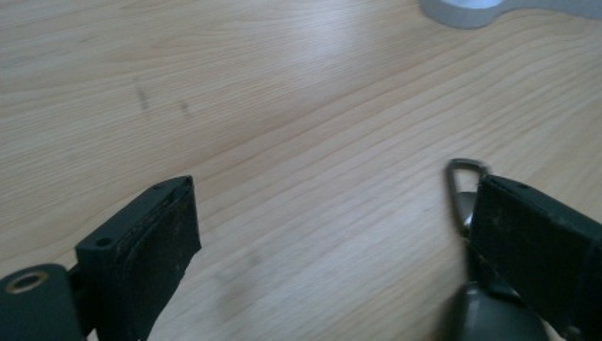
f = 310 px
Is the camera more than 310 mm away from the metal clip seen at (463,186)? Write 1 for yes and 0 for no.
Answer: 0
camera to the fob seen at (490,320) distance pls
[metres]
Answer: About 0.111 m.
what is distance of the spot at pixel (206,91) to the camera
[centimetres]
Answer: About 18.7 cm.
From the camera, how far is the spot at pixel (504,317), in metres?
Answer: About 0.111 m.
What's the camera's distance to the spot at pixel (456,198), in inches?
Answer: About 5.9 in.
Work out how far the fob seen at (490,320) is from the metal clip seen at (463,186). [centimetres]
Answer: About 6.8 cm.
